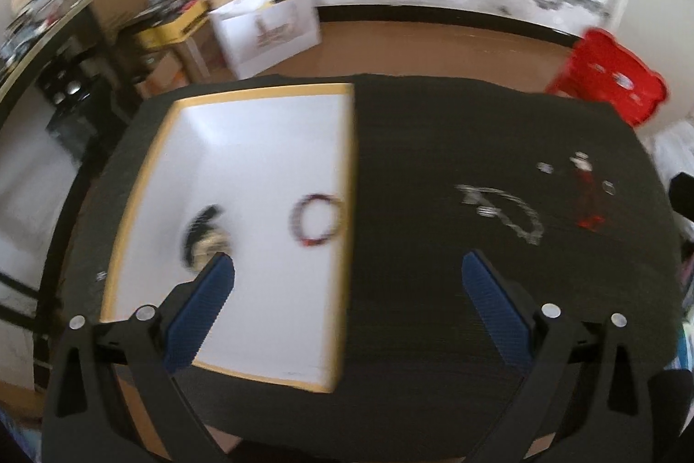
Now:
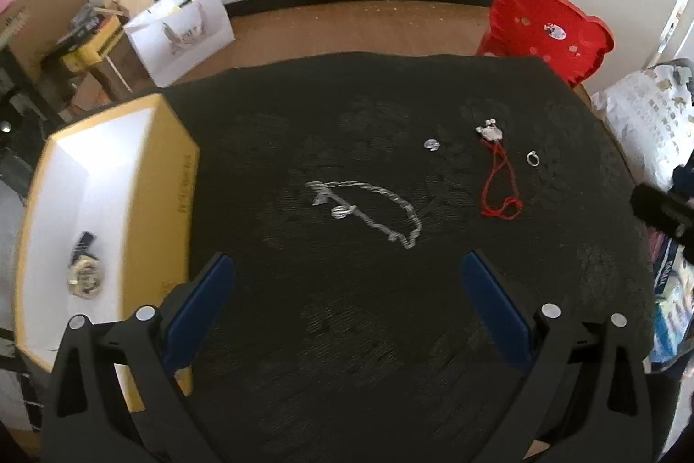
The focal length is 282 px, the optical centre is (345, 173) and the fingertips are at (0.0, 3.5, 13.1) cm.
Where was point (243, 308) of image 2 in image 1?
[406, 286]
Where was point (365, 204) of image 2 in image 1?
[501, 208]
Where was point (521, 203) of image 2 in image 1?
[601, 221]
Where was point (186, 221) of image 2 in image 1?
[351, 205]
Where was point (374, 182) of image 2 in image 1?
[506, 190]
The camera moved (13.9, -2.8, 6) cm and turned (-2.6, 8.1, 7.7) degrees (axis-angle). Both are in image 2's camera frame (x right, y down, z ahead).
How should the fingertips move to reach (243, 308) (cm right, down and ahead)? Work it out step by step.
Match in image 1: (406, 286)
Lens distortion: too large to triangulate
Depth by eye ≈ 24.4 cm
Right of the camera ≈ -10.1 cm
Down from the camera ≈ 13.4 cm
Offset = (right, down, depth) - fingertips = (-10.1, 13.4, 24.4) - (0.0, 3.5, 13.1) = (-10.1, 9.9, 11.3) cm
Between the fingers? no
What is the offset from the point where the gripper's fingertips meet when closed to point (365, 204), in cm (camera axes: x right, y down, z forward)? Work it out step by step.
Match in image 1: (501, 208)
Lens distortion: too large to triangulate
Depth by eye ≈ 29.8 cm
Right of the camera = (x - centre x) · depth / focal length = (365 - 345) · 29.8 / 282 = 2.1 cm
Down from the camera = (y - centre y) · depth / focal length = (204 - 173) · 29.8 / 282 = 3.3 cm
Offset = (right, down, depth) - fingertips = (2.1, 3.3, 29.8) - (0.0, 3.5, 13.1) = (2.1, -0.2, 16.7) cm
Between the fingers? no
